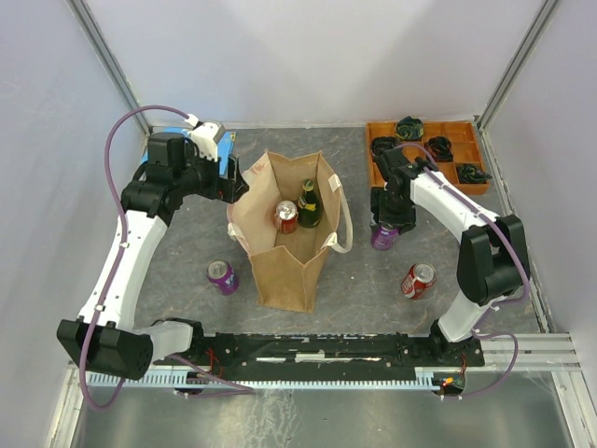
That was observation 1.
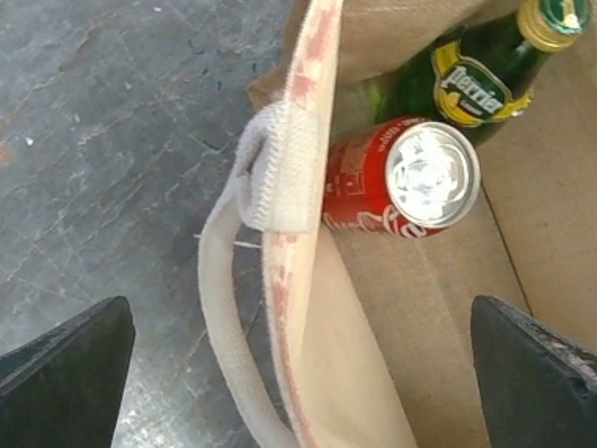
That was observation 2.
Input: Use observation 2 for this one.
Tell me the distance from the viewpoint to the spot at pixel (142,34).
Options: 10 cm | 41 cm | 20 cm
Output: 41 cm
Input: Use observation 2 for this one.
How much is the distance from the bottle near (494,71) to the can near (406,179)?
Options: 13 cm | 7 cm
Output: 7 cm
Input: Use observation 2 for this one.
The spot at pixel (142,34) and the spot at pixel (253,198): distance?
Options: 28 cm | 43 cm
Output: 28 cm
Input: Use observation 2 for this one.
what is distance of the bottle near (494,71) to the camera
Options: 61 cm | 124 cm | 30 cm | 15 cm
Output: 30 cm
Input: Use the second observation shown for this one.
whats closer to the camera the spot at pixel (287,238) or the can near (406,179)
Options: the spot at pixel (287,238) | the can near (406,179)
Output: the spot at pixel (287,238)
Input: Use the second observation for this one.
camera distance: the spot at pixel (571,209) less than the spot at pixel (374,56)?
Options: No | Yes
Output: No
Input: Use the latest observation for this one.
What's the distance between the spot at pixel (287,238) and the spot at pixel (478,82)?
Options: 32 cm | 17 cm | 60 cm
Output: 17 cm
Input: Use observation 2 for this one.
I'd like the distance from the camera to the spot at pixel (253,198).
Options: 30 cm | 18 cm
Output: 18 cm
